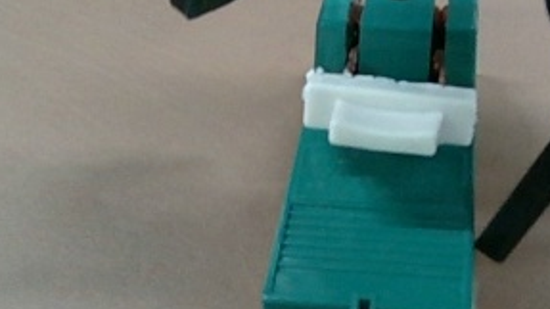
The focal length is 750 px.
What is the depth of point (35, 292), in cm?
18.7
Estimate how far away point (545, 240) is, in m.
0.197
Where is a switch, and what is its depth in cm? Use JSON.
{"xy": [378, 240], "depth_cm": 15.9}
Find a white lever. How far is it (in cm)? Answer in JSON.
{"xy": [389, 119], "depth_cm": 15.7}
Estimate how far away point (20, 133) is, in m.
0.231
